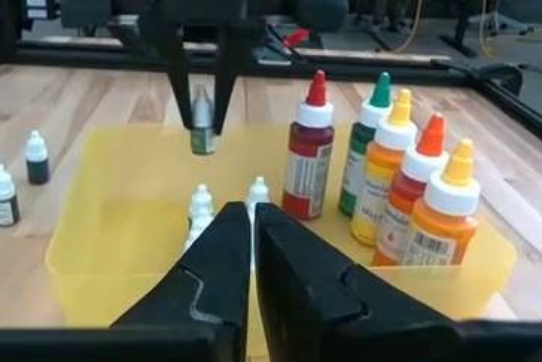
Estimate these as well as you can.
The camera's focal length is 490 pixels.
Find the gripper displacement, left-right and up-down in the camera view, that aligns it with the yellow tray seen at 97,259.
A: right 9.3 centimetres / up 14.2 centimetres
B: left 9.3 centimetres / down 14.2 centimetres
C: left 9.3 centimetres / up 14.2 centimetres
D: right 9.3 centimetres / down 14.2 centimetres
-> B
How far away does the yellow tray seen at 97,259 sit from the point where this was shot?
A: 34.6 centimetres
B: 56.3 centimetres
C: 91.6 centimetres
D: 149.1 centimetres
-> A
